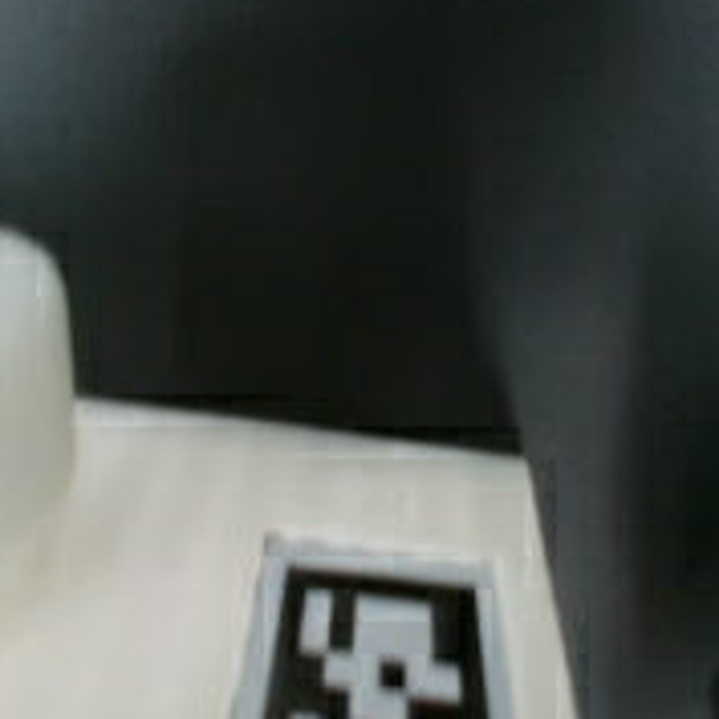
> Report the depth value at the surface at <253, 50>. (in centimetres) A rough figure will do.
Somewhere near 7 cm.
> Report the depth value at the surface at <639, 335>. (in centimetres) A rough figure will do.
Somewhere near 8 cm.
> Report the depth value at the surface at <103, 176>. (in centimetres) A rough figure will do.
Somewhere near 8 cm.
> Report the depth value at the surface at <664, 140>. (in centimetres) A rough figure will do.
Somewhere near 7 cm.
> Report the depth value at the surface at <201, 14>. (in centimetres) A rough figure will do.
Somewhere near 7 cm.
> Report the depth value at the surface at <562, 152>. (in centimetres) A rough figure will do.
Somewhere near 7 cm.
